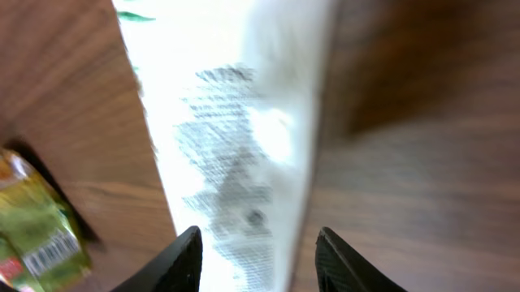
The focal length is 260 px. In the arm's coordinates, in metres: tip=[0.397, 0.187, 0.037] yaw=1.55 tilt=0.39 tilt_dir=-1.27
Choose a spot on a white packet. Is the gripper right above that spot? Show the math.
White packet: at (226, 55)
Going straight down, the gripper lands at: (290, 172)
Offset right in the picture: about -0.032 m
Offset up in the picture: about 0.052 m
Picture right, in the arm's axes = (cos(yaw), sin(yaw)) = (cos(1.55), sin(1.55)) = (0.021, 1.000)
Picture up, in the arm's axes = (-sin(yaw), cos(yaw)) = (-1.000, 0.021)
Move = offset right * picture right + offset up * picture up = -0.032 * (0.021, 1.000) + 0.052 * (-1.000, 0.021) = (-0.053, -0.031) m
Target = tip + move = (0.397, 0.187) + (-0.053, -0.031) = (0.344, 0.156) m
Distance to move = sqrt((-0.053)^2 + (-0.031)^2) = 0.061 m
Lined up (within 0.02 m)? 0.061 >= 0.02, so no
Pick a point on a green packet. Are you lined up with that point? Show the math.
Green packet: at (44, 258)
Going straight down, the gripper lands at: (290, 172)
Offset right in the picture: about -0.205 m
Offset up in the picture: about -0.127 m
Picture right, in the arm's axes = (cos(yaw), sin(yaw)) = (cos(1.55), sin(1.55)) = (0.021, 1.000)
Picture up, in the arm's axes = (-sin(yaw), cos(yaw)) = (-1.000, 0.021)
Move = offset right * picture right + offset up * picture up = -0.205 * (0.021, 1.000) + (-0.127) * (-1.000, 0.021) = (0.123, -0.208) m
Target = tip + move = (0.397, 0.187) + (0.123, -0.208) = (0.520, -0.021) m
Distance to move = sqrt(0.123^2 + (-0.208)^2) = 0.242 m
Lined up (within 0.02 m)? 0.242 >= 0.02, so no
